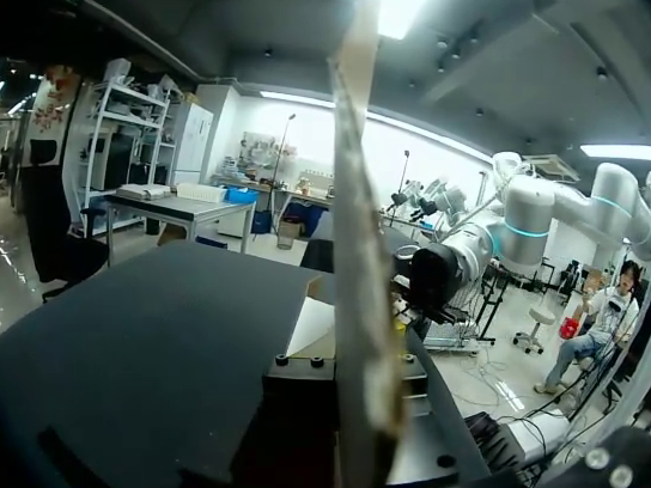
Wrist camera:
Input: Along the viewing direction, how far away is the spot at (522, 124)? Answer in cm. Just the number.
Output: 317.4
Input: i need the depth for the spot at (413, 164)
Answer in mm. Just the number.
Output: 4573
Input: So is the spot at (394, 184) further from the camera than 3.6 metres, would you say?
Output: yes
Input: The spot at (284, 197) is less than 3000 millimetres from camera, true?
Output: no
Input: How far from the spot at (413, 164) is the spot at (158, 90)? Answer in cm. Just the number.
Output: 455.7
